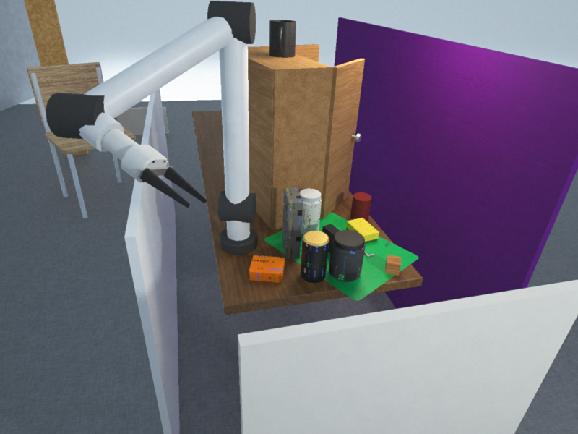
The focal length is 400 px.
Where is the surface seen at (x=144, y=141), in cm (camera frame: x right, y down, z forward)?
(-44.5, -23.3, 123.5)

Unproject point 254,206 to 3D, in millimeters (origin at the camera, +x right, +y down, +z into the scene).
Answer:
(-95, -29, 1103)

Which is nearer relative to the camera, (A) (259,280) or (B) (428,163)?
(A) (259,280)

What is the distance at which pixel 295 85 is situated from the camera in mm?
1040

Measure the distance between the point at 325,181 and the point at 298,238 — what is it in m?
0.244

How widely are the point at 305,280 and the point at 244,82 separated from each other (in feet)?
1.638

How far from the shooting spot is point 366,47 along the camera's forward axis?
197.5 cm

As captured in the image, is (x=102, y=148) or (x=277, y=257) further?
(x=277, y=257)

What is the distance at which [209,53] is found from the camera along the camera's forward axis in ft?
2.761

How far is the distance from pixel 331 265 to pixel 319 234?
94mm

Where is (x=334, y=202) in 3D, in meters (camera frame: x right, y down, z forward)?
(0.154, -0.047, 1.345)

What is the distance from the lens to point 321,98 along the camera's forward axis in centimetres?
109.0

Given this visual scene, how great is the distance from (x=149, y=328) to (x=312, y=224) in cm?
53.1

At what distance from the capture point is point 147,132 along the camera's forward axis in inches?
51.66

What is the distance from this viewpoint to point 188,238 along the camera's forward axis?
7.832 ft

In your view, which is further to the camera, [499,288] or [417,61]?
[417,61]

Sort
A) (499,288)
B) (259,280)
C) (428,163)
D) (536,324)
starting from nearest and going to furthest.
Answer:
1. (536,324)
2. (259,280)
3. (499,288)
4. (428,163)

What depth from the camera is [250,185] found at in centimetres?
133.7

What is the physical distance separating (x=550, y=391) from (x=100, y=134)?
1.793 m

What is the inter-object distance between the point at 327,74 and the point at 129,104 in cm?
52.9

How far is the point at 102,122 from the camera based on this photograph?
0.720m

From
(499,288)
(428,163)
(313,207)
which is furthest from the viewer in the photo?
(428,163)

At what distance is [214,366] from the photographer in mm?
1598
